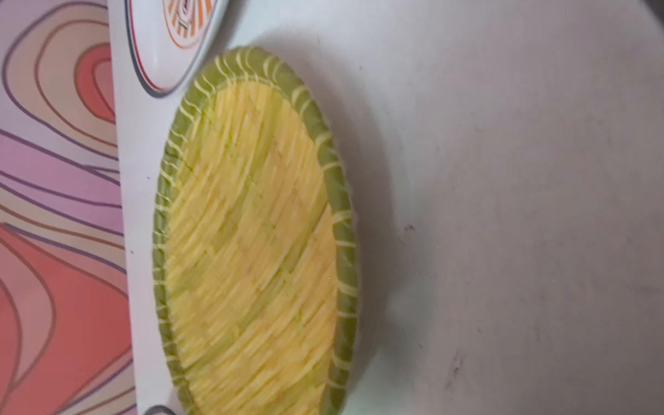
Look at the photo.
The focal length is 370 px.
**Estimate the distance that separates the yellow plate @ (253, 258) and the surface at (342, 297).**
approximately 8.2 centimeters

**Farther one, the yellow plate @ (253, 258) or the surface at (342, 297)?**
the yellow plate @ (253, 258)

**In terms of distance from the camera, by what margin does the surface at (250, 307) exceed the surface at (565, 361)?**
approximately 9.8 centimeters

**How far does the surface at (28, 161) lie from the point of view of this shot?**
approximately 40.2 centimeters

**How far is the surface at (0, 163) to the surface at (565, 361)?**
approximately 49.0 centimeters

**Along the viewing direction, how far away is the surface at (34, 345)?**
approximately 36.9 centimeters

